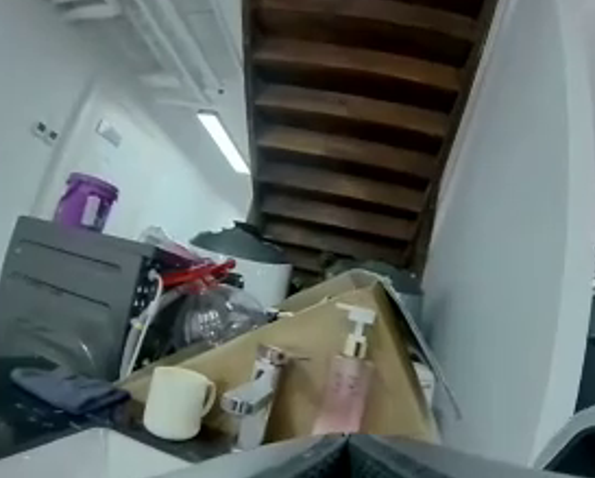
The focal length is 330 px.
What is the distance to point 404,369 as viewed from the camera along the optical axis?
17.99 inches

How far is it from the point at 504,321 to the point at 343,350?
2.557ft

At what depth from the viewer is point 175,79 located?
261.8cm

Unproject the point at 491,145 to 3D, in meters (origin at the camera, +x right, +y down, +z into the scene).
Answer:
(0.950, -0.492, 1.461)

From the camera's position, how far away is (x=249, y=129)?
6.827ft

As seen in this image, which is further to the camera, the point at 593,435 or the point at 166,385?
the point at 166,385

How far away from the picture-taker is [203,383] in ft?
1.58

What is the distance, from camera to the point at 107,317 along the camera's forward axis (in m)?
0.71

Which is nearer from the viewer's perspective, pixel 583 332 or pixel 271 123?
pixel 583 332

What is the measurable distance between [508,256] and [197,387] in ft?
3.50

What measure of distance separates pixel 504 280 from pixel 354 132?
1336mm

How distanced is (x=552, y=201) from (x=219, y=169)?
3951 mm

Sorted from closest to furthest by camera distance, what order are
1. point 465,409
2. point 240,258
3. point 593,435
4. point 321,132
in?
point 593,435
point 465,409
point 240,258
point 321,132

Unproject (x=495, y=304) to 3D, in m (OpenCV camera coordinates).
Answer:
(0.710, 0.226, 1.035)

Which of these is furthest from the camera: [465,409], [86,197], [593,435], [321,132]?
[321,132]

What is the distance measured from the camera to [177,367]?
1.601 ft

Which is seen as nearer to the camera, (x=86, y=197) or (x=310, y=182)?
(x=86, y=197)

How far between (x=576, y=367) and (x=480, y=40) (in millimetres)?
1542

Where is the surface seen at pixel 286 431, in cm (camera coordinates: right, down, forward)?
(-2.4, 30.5, 47.5)

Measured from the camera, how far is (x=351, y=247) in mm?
2546

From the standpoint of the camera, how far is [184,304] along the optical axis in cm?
80.4

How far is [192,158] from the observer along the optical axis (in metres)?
3.73

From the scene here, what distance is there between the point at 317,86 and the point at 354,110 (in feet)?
0.92
